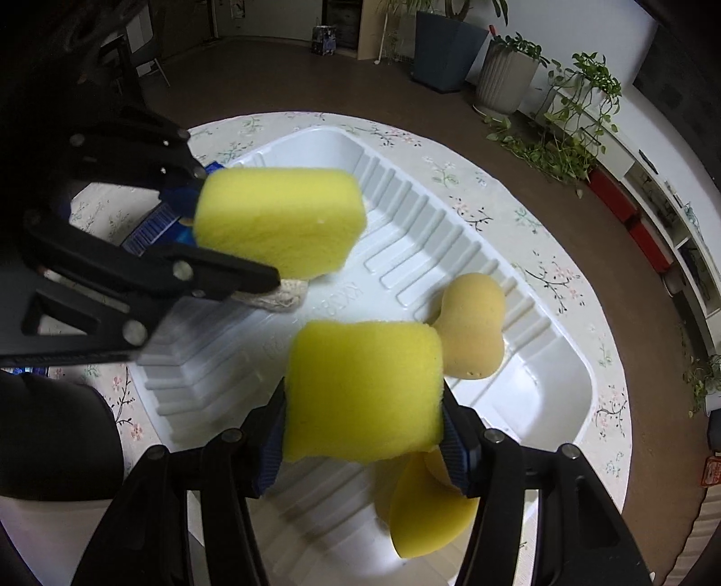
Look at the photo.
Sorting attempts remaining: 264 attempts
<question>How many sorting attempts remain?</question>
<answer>There are 264 attempts remaining.</answer>
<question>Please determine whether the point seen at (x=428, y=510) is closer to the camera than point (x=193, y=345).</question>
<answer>Yes.</answer>
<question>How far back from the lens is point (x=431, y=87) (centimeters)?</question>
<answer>125.0 cm.</answer>
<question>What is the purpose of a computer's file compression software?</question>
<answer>File compression software reduces the amount of storage space that files occupy.</answer>
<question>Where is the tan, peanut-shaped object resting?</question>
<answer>The tan, peanut-shaped object is resting in the white tray.</answer>
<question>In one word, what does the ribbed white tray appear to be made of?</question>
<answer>Plastic</answer>
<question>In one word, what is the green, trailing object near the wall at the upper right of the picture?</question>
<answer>Plant</answer>
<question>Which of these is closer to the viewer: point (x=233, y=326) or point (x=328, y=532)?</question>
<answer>Point (x=328, y=532).</answer>
